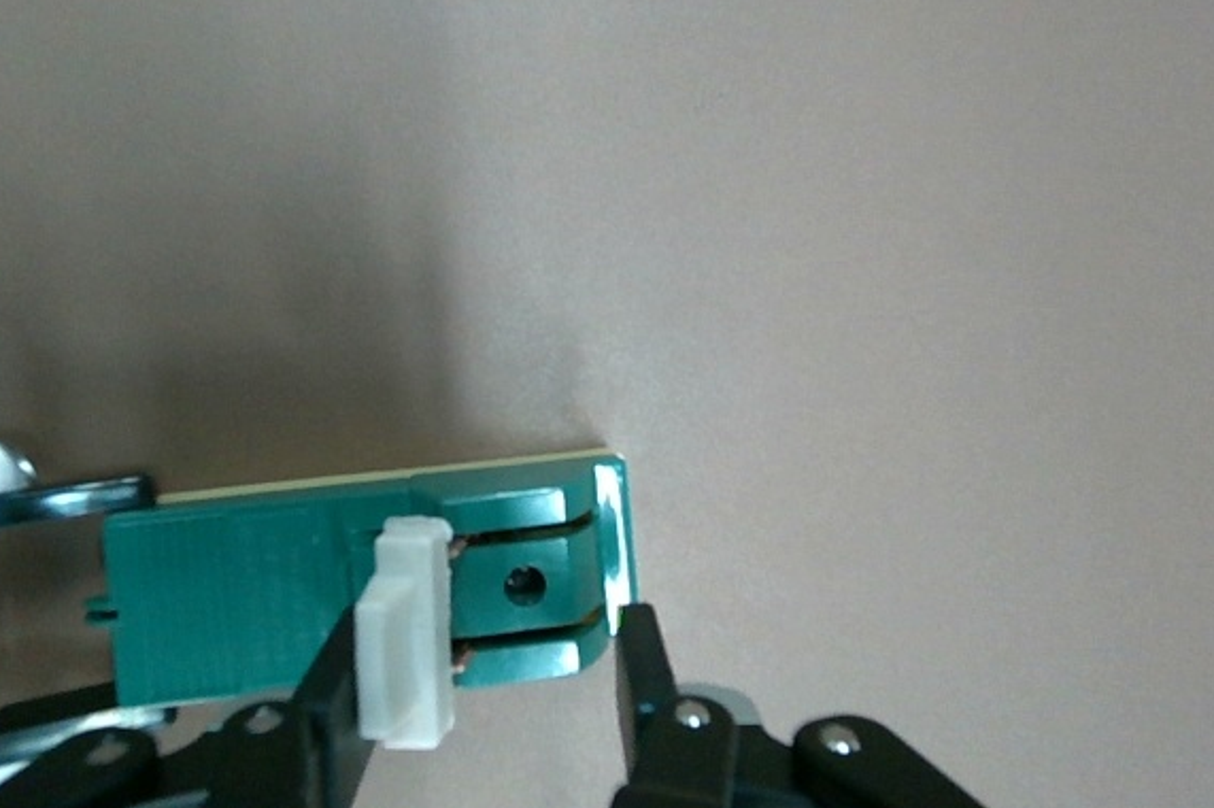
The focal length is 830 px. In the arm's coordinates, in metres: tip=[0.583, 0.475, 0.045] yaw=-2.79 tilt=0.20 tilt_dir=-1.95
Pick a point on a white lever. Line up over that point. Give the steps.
White lever: pixel (402, 630)
Where the gripper would land: (494, 653)
Error right in the image ≈ -0.018 m
Error up in the image ≈ 0.013 m
Image right, in the arm's axes = (cos(yaw), sin(yaw)) = (cos(-2.79), sin(-2.79)) = (-0.939, -0.344)
Image up, in the arm's axes = (-sin(yaw), cos(yaw)) = (0.344, -0.939)
Move = error right × image right + error up × image up = -0.018 × (-0.939, -0.344) + 0.013 × (0.344, -0.939) = (0.021, -0.006) m
Goal = tip + move = (0.583, 0.475) + (0.021, -0.006) = (0.604, 0.469) m
Distance to move = √(0.021² + (-0.006)²) = 0.022 m
Lined up before moving (within 0.02 m)? 0.022 ≥ 0.02, so no
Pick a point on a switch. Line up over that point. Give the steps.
Switch: pixel (249, 587)
Where the gripper would land: (494, 653)
Error right in the image ≈ -0.053 m
Error up in the image ≈ 0.012 m
Image right, in the arm's axes = (cos(yaw), sin(yaw)) = (cos(-2.79), sin(-2.79)) = (-0.939, -0.344)
Image up, in the arm's axes = (-sin(yaw), cos(yaw)) = (0.344, -0.939)
Move = error right × image right + error up × image up = -0.053 × (-0.939, -0.344) + 0.012 × (0.344, -0.939) = (0.054, 0.007) m
Goal = tip + move = (0.583, 0.475) + (0.054, 0.007) = (0.637, 0.482) m
Distance to move = √(0.054² + 0.007²) = 0.054 m
Lined up before moving (within 0.02 m)? 0.054 ≥ 0.02, so no
